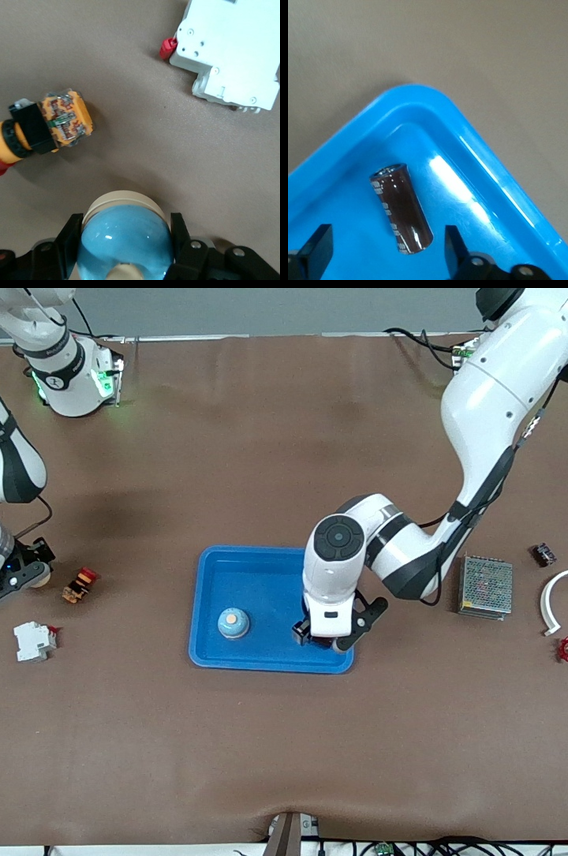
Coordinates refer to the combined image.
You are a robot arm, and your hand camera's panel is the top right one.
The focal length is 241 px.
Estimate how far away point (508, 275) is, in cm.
10.6
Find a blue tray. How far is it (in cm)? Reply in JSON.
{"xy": [407, 104], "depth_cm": 15.9}
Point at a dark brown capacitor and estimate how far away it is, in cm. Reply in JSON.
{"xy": [401, 207], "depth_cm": 16.6}
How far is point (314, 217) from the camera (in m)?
0.19
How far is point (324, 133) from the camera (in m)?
0.19
